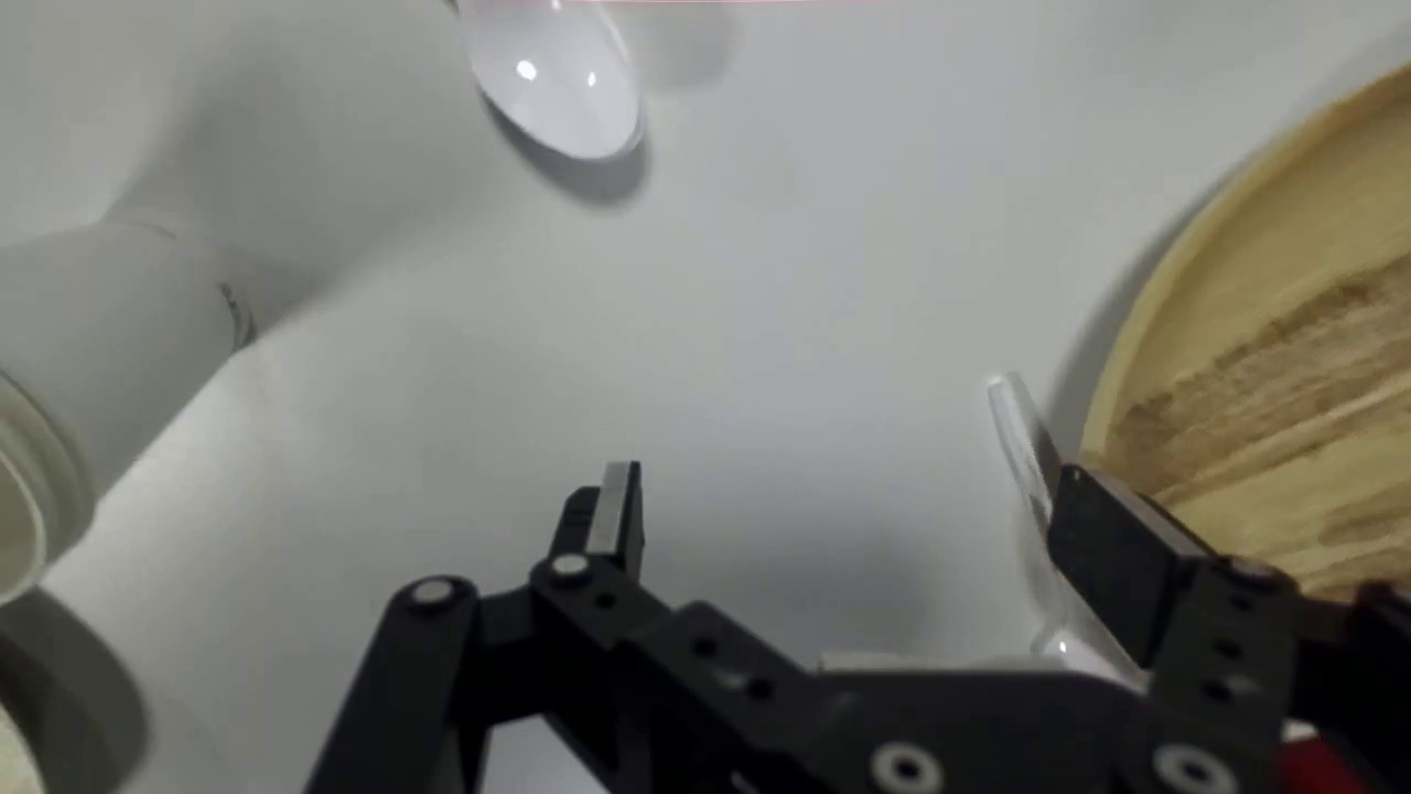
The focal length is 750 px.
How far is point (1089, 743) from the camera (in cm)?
7.7
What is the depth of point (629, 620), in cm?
10.1
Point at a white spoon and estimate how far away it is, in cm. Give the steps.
Location: (551, 67)
Opposite edges: (477, 79), (635, 79)
Apparent size = 635 − 477 = 158 px
Actual size ≈ 4.1 cm
Depth = focal length × actual size ÷ apparent size = 750 × 4.1 ÷ 158 = 19.5 cm
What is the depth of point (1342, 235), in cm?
21.8
